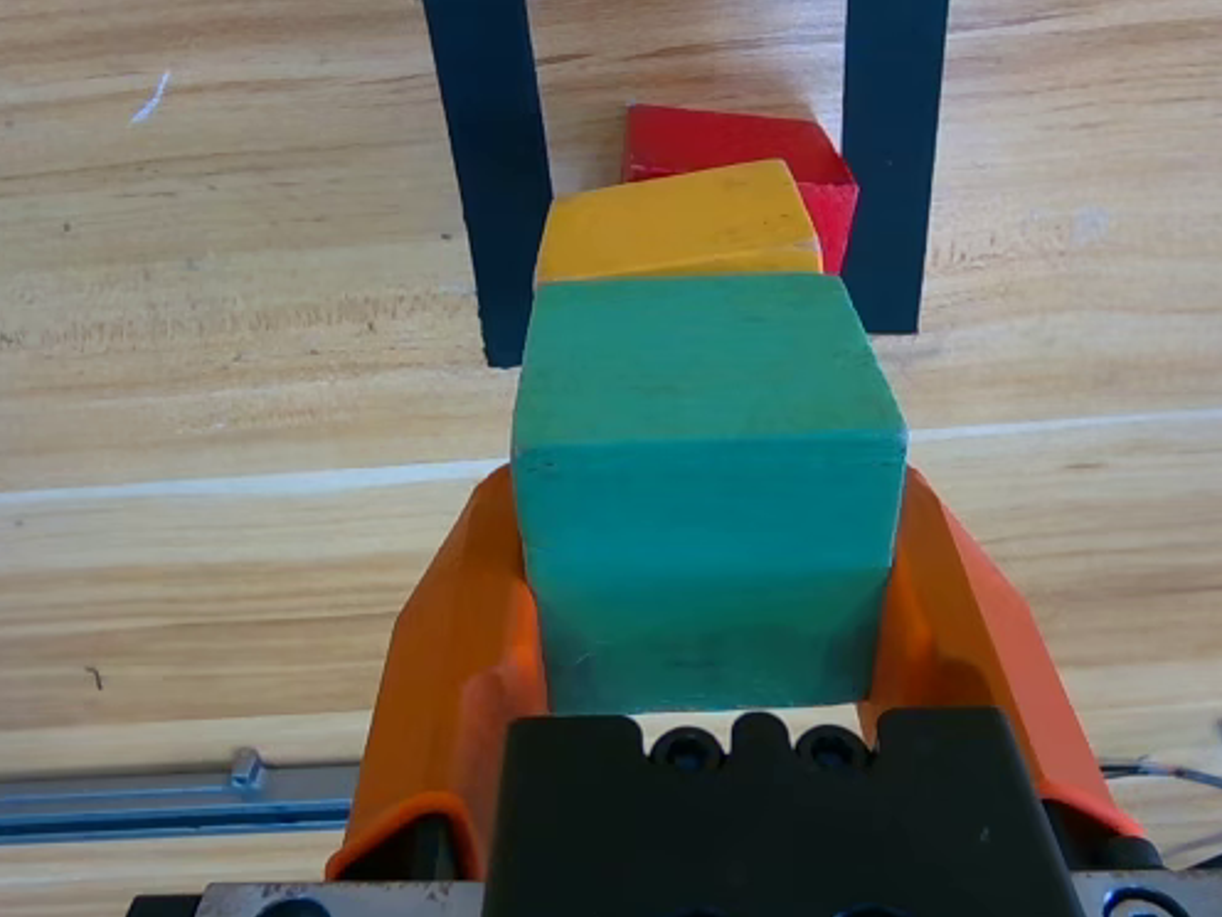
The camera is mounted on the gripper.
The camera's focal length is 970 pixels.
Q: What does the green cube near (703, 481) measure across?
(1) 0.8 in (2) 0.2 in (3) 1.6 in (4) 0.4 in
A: (3) 1.6 in
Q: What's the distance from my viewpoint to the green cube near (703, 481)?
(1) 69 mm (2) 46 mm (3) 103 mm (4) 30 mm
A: (3) 103 mm
